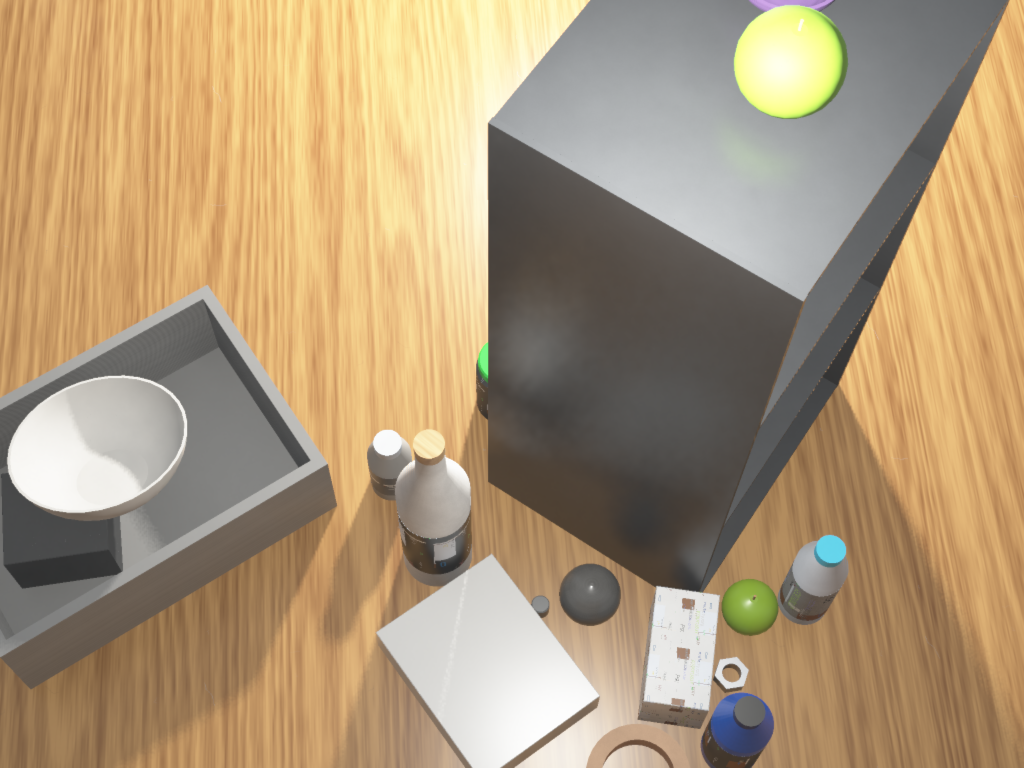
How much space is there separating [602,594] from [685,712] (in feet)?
0.49

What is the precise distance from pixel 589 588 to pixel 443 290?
1.424 feet

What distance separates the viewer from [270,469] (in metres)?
1.83

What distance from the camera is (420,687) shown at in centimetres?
167.6

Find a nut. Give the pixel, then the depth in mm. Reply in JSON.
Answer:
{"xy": [735, 666], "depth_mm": 1727}

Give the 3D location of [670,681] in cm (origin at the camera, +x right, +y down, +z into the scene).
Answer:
(16.2, 30.4, 165.2)

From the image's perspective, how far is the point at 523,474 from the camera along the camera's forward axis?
5.718 ft

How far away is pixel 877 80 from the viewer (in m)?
1.23

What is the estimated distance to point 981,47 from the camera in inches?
51.95

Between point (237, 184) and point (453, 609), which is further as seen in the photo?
point (237, 184)

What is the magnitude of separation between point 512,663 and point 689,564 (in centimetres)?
21.3

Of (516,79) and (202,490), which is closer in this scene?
(202,490)

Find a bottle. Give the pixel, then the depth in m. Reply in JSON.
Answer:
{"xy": [737, 732], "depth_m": 1.582}

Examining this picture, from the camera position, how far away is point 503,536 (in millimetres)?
1800

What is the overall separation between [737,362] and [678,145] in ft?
0.60

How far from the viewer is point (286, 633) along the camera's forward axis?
1748 millimetres

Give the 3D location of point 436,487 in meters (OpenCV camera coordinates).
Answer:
(-0.074, 0.101, 1.573)

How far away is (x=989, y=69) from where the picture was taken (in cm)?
209.2

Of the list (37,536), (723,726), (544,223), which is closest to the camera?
(544,223)
